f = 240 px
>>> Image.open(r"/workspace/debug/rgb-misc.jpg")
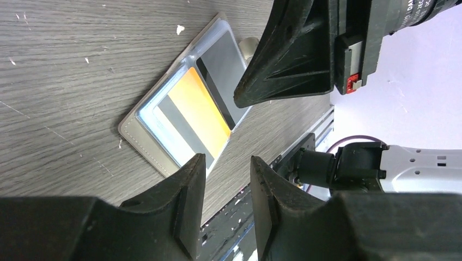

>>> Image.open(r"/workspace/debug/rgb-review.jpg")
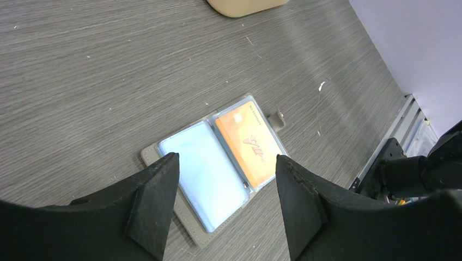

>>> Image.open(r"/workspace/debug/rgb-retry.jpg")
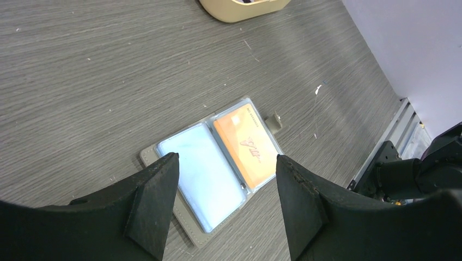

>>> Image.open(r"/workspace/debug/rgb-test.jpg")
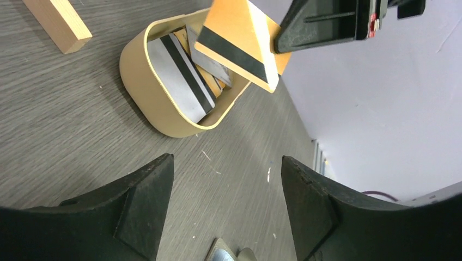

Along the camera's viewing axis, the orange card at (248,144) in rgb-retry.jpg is 26.5 cm out.
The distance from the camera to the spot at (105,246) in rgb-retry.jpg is 6.3 cm.
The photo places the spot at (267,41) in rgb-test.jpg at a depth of 19.9 cm.
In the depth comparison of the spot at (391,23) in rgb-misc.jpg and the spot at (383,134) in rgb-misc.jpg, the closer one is the spot at (391,23) in rgb-misc.jpg.
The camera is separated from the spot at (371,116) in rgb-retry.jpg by 46.8 cm.
